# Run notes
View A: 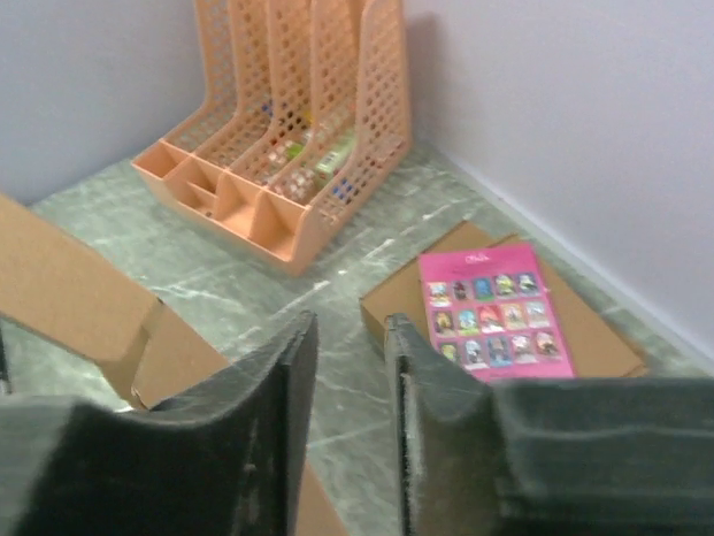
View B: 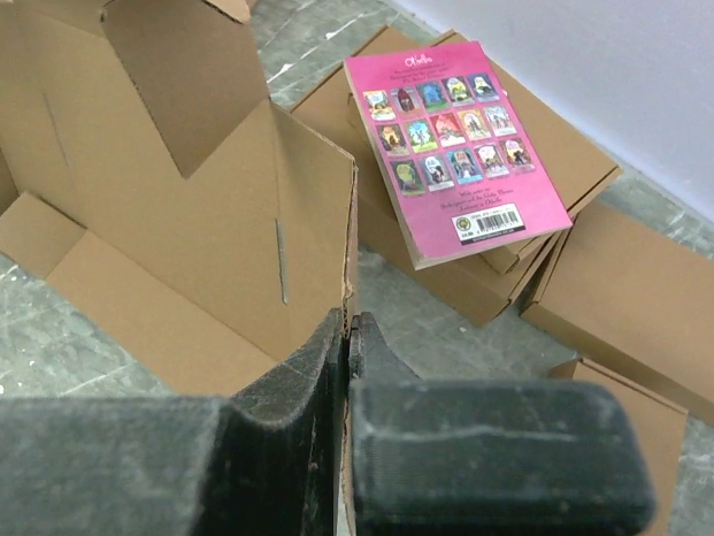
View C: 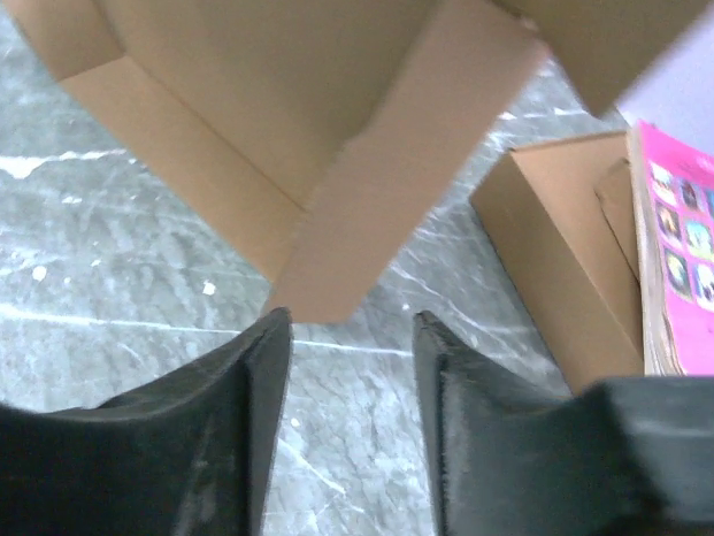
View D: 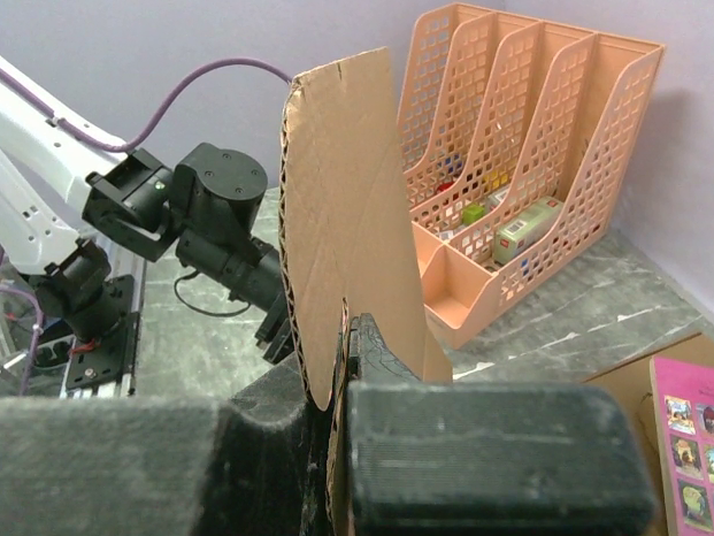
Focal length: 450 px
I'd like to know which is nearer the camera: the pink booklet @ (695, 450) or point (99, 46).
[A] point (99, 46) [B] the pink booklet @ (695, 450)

[B]

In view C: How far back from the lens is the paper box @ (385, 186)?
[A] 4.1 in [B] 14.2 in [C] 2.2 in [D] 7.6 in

[D]

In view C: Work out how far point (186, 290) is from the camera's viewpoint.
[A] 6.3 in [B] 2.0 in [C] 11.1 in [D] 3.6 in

[C]

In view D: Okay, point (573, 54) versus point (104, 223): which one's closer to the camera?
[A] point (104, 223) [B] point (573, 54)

[A]

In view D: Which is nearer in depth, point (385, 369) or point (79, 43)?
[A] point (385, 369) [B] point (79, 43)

[A]

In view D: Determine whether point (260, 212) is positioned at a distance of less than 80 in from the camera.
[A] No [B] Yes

[B]

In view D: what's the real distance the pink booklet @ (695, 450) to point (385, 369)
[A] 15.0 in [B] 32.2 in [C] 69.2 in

[A]

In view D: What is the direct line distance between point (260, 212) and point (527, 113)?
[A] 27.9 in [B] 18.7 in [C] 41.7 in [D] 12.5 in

[B]

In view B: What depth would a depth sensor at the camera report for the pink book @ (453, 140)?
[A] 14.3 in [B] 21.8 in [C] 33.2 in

[A]

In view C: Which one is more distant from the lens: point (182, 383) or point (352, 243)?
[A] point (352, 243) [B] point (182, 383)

[A]

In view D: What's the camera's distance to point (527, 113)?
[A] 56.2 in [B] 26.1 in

[B]

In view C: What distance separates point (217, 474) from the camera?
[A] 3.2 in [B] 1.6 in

[A]

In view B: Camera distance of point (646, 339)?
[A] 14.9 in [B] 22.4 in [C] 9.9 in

[A]

